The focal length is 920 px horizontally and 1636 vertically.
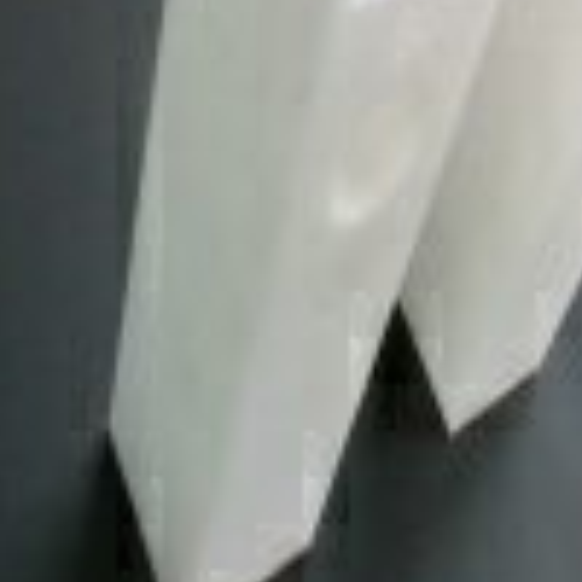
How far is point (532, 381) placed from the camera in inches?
8.65

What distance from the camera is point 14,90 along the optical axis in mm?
207

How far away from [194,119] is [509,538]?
10.3cm

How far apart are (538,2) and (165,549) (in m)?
0.088

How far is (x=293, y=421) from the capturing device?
0.496 feet

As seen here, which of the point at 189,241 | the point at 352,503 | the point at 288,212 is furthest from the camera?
the point at 352,503

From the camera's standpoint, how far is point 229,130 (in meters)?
0.125

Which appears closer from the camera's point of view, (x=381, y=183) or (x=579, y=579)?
(x=381, y=183)

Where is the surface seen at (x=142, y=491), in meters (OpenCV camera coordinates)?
(-0.027, 0.021, 0.174)

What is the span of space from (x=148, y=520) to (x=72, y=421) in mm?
21

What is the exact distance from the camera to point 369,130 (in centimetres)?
11.9

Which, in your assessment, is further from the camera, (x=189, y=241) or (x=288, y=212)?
(x=189, y=241)

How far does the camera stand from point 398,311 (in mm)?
216

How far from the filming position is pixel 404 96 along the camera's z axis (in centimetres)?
12.0

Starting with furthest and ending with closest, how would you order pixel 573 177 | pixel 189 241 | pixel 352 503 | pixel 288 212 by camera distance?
pixel 352 503 > pixel 573 177 > pixel 189 241 > pixel 288 212

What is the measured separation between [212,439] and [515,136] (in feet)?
0.230

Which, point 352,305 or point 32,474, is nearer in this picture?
point 352,305

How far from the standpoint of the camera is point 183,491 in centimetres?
15.8

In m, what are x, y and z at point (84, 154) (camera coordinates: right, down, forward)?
(-0.044, -0.016, 0.207)

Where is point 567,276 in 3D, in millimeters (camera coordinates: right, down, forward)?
(61, -2, 199)

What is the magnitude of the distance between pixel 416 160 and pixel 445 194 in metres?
0.068

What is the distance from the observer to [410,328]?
214 mm
